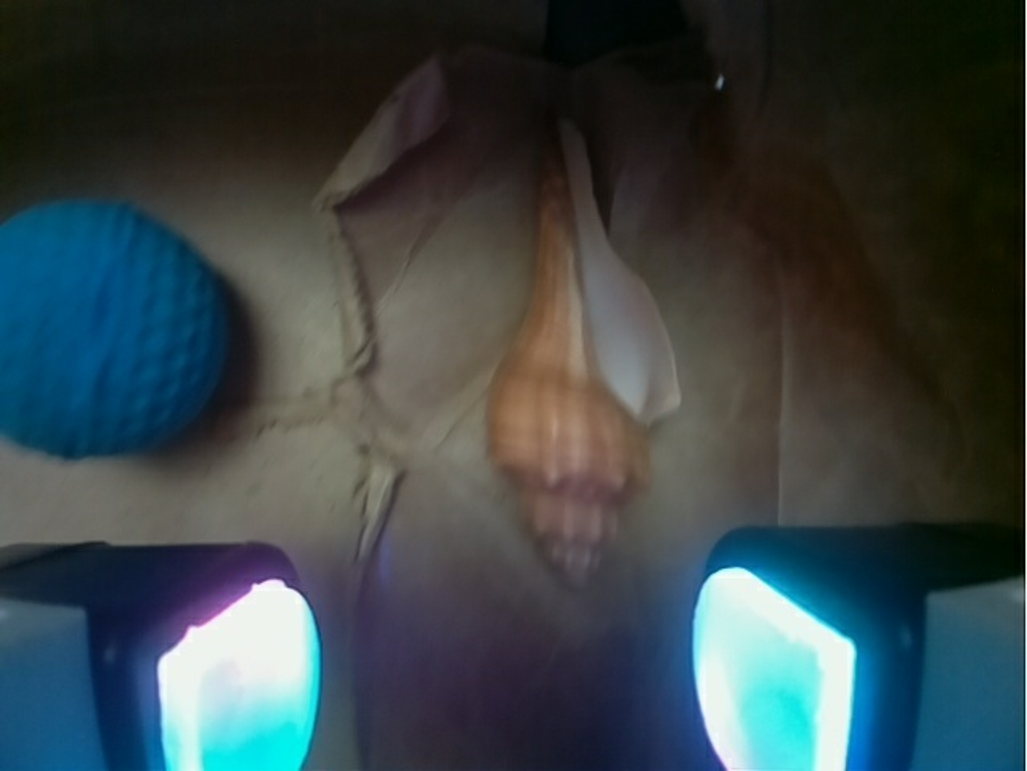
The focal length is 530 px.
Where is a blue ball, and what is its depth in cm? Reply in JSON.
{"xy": [105, 326], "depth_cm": 7.0}
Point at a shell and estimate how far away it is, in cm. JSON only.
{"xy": [565, 436], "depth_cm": 8.7}
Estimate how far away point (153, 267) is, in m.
0.07
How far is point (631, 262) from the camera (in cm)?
10.7
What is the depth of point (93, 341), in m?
0.07
